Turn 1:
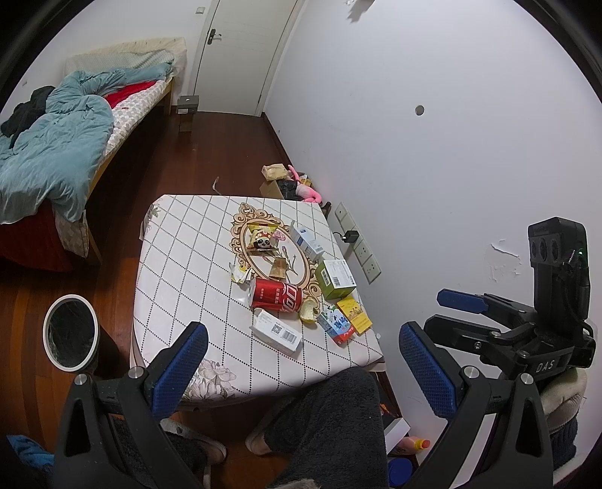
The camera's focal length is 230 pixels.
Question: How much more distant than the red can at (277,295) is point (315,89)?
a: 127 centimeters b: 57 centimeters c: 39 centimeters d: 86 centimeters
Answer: d

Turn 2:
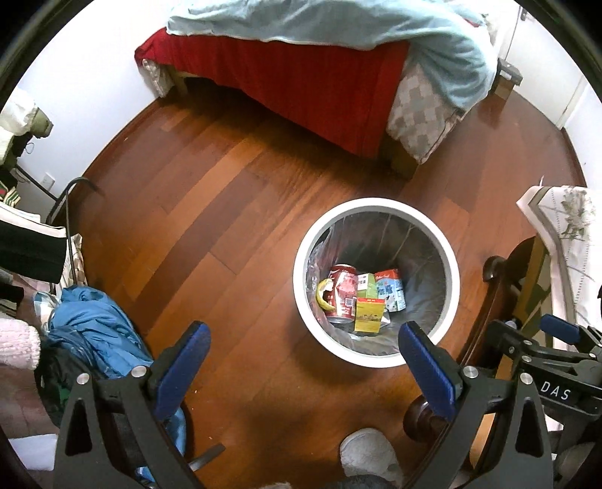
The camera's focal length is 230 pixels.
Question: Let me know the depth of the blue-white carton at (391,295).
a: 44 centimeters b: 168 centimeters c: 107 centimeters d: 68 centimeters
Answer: a

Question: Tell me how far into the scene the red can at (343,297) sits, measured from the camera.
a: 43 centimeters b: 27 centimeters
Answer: a

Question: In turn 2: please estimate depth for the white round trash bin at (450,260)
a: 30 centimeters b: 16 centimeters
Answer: a

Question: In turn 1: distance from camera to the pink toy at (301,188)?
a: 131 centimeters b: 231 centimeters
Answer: a

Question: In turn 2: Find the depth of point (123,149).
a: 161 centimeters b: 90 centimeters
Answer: b

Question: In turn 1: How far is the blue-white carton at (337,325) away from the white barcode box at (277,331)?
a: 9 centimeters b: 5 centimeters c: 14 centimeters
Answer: c

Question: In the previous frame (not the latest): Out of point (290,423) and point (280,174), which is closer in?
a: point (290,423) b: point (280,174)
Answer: a

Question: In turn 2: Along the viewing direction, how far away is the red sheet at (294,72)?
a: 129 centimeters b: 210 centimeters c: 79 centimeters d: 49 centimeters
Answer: d

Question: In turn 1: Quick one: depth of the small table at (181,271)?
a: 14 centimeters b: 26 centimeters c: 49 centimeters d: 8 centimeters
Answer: c

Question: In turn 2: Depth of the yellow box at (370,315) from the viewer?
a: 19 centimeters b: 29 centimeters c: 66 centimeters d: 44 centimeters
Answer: d

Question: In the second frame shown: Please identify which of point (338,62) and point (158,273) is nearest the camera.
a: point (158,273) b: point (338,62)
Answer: b

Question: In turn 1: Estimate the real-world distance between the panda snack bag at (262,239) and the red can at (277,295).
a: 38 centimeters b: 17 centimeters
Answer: b

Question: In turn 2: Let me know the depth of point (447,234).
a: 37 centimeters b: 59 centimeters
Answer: b

